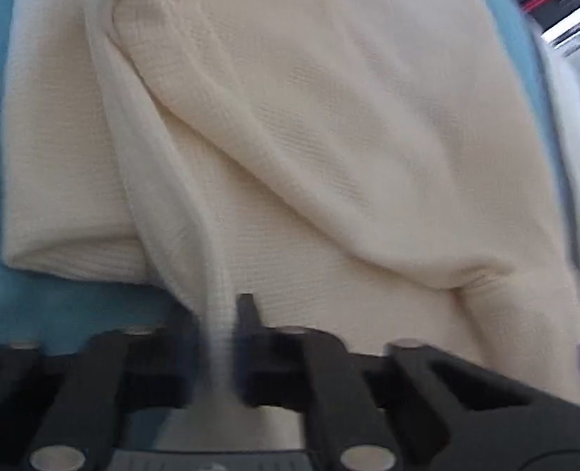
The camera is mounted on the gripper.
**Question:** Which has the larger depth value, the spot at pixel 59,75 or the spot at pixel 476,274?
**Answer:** spot at pixel 476,274

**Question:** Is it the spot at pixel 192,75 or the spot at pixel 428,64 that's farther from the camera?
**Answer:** spot at pixel 428,64

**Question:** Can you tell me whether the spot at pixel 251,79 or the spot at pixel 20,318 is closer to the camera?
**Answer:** spot at pixel 20,318

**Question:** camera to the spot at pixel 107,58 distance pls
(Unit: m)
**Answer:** 0.142

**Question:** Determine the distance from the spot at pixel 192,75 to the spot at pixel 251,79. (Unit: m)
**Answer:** 0.030

